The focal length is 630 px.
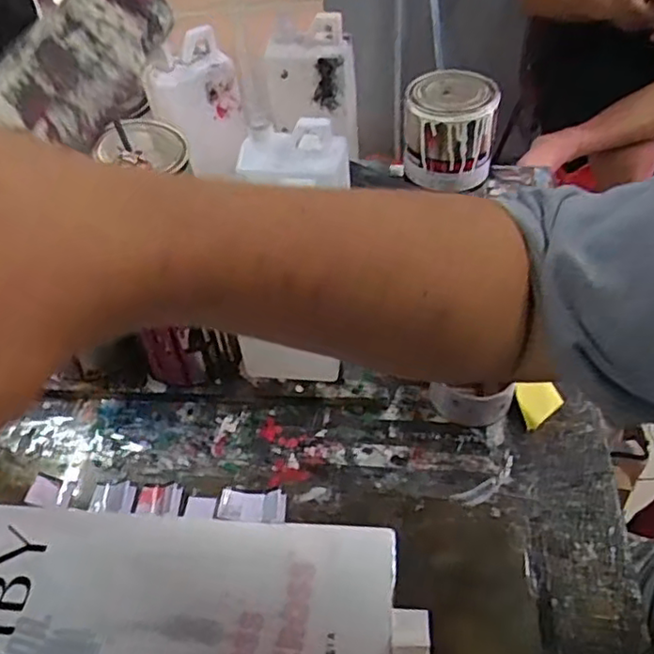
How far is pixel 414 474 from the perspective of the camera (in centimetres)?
58.1

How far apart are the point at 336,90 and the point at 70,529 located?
1.775ft

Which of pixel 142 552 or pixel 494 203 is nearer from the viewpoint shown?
pixel 494 203

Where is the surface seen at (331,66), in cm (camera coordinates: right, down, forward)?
(0.5, -29.5, 71.3)

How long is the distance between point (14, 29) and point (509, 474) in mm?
505

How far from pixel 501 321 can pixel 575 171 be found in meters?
1.329

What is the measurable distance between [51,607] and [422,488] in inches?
13.04

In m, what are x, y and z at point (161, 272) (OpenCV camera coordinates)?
(-0.042, -0.014, 0.159)

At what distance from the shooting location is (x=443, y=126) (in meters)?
0.742

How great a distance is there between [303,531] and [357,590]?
0.069 metres

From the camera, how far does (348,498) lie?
1.870 ft

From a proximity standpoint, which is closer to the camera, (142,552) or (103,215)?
(103,215)

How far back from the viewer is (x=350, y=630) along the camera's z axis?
19.48 inches

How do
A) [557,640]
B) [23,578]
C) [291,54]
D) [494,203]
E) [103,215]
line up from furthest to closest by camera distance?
1. [291,54]
2. [23,578]
3. [557,640]
4. [494,203]
5. [103,215]

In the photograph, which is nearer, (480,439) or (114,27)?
(114,27)

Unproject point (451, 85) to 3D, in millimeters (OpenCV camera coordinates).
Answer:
(153, -297, 774)

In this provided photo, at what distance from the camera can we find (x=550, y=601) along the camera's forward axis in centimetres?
50.0

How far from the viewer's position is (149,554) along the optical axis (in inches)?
21.55

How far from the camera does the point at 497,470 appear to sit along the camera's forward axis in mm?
581

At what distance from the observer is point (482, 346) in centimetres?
29.2

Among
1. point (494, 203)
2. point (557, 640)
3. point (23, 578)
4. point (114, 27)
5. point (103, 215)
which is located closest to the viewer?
point (103, 215)

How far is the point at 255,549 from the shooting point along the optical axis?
547 millimetres

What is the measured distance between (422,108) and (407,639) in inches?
22.20
